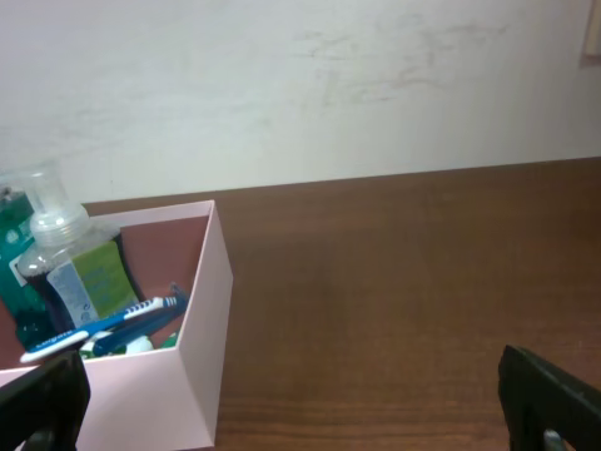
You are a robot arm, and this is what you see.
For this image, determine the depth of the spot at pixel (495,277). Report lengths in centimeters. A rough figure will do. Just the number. 39
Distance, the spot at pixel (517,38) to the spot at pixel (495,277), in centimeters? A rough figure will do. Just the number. 31
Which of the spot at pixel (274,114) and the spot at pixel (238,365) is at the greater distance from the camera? spot at pixel (274,114)
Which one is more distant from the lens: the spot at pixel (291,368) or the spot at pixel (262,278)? spot at pixel (262,278)
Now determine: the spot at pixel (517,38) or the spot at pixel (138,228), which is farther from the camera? spot at pixel (517,38)
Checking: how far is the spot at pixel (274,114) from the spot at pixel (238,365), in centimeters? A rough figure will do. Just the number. 37
